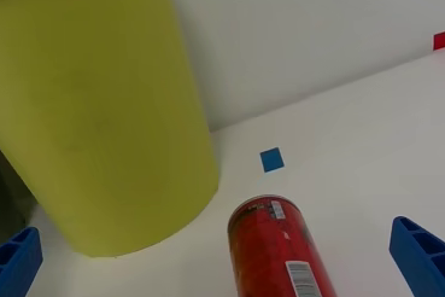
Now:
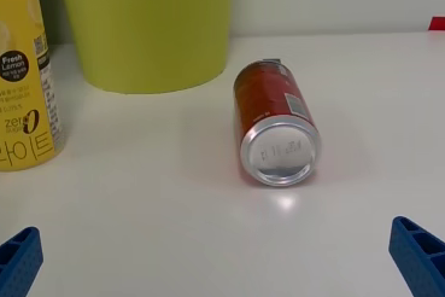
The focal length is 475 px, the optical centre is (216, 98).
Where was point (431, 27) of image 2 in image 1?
[434, 46]
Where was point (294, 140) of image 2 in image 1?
out of view
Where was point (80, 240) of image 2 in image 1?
out of view
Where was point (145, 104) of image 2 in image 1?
[137, 269]
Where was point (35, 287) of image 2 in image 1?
out of view
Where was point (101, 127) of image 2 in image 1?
out of view
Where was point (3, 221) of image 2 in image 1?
out of view
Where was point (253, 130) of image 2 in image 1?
out of view
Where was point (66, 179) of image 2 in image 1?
out of view
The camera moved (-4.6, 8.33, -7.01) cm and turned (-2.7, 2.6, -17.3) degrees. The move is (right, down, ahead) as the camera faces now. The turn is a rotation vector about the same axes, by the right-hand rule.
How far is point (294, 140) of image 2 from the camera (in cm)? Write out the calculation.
Match in image 1: out of view, so can't triangulate
Estimated depth ≈ 29.6 cm
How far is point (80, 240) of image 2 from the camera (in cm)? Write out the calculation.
Match in image 1: out of view, so can't triangulate
Estimated depth ≈ 27.2 cm
